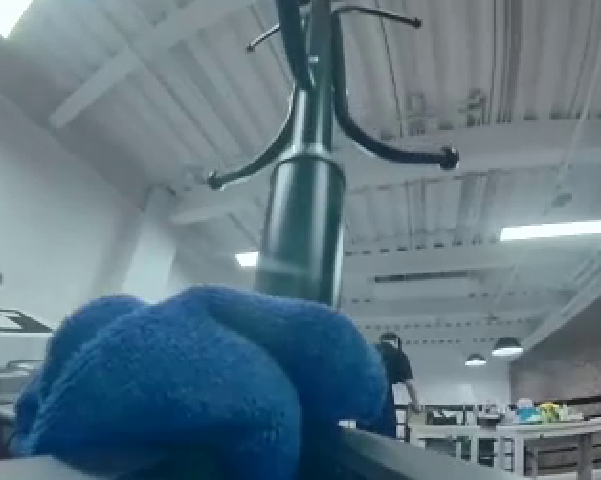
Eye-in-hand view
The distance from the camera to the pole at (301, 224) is 0.16 m.
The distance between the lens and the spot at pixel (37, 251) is 1.91 m.
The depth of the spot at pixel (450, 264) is 3.73 m.
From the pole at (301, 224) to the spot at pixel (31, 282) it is 2.81 m.
